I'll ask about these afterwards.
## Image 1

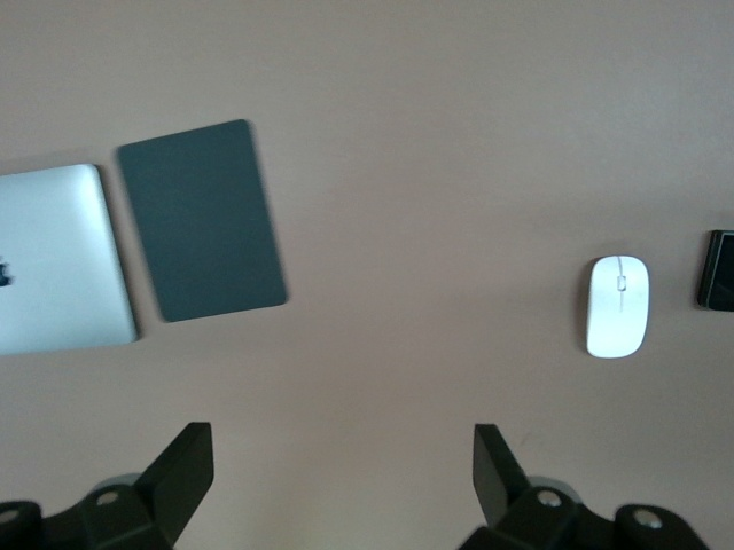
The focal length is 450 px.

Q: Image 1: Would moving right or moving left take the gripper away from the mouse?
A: Left.
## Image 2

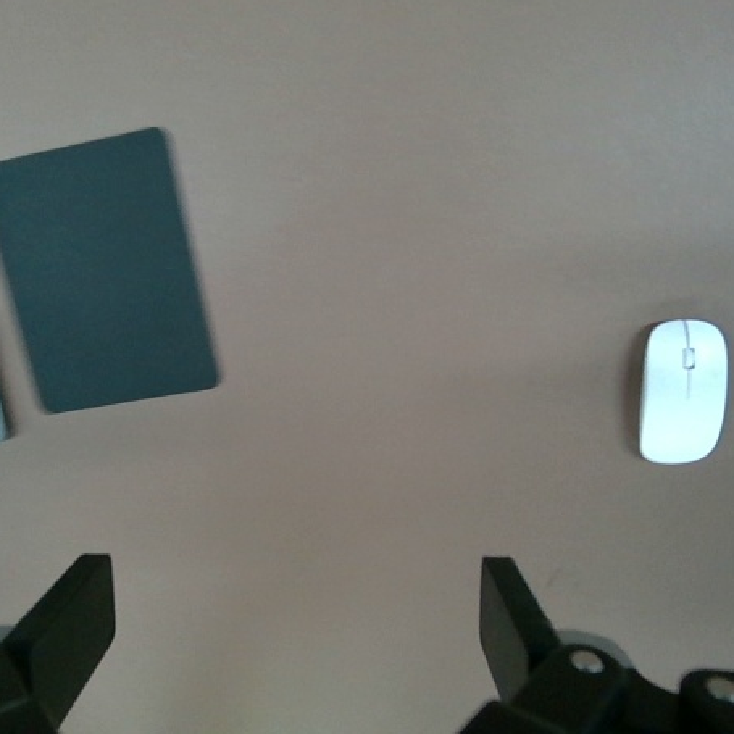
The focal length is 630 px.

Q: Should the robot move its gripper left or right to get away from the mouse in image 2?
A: Left.
